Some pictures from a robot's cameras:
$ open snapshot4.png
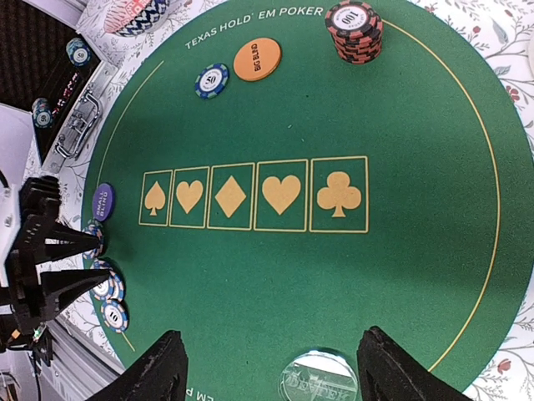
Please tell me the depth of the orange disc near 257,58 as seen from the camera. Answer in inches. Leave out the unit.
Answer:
9.7
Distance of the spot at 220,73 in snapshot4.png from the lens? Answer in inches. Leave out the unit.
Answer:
10.3
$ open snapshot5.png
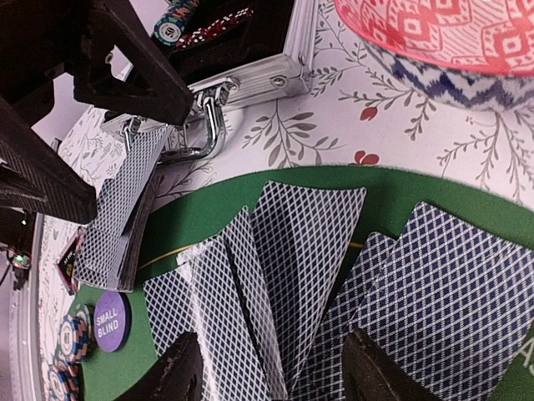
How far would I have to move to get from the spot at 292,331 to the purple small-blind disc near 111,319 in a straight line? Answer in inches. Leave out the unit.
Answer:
5.4
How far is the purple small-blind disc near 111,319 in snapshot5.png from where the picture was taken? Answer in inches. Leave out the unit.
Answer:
6.5
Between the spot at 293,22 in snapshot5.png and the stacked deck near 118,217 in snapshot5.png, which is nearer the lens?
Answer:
spot at 293,22 in snapshot5.png
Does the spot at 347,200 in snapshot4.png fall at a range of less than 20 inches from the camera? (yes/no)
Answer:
yes
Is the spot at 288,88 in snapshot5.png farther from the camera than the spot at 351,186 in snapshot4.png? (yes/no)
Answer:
no
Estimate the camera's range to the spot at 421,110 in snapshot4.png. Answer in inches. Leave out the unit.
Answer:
7.3
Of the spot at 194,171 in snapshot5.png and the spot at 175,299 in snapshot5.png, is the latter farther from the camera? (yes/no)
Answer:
no
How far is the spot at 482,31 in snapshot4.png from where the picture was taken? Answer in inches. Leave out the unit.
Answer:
6.7
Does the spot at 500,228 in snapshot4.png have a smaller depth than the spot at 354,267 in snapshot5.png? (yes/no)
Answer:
no
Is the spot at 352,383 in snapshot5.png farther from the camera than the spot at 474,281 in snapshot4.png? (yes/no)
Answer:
no
